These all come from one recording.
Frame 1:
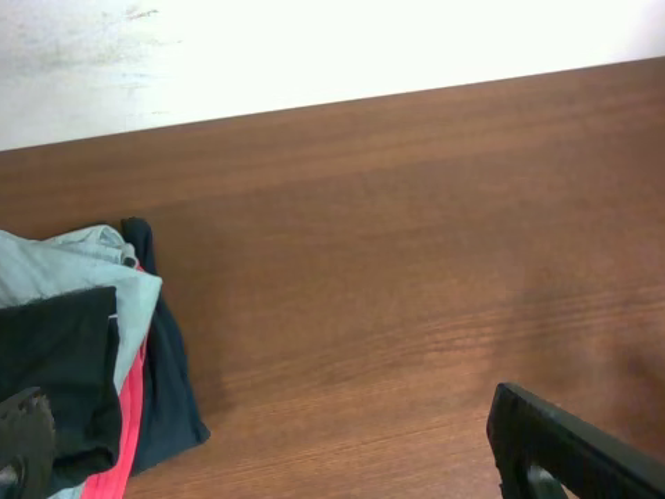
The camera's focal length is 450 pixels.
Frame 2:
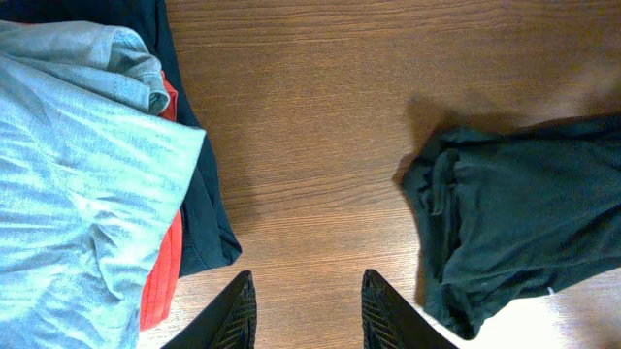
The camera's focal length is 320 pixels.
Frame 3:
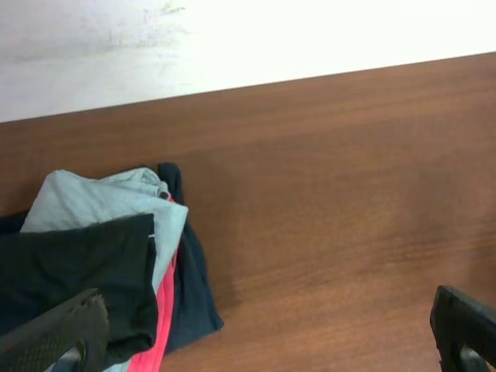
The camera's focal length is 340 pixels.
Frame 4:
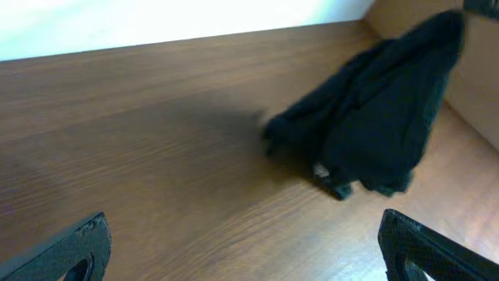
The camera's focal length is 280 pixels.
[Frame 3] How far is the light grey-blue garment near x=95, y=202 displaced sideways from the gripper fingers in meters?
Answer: 0.200 metres left.
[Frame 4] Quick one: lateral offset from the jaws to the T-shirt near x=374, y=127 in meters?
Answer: About 0.162 metres right, I think.
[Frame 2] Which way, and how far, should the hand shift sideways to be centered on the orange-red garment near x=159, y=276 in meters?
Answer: Around 0.130 metres left.
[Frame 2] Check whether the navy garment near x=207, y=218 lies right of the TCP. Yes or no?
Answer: No
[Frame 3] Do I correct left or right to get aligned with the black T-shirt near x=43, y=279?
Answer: It's left for the black T-shirt near x=43, y=279.
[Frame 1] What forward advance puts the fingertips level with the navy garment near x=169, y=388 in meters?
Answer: Around 0.237 metres to go.
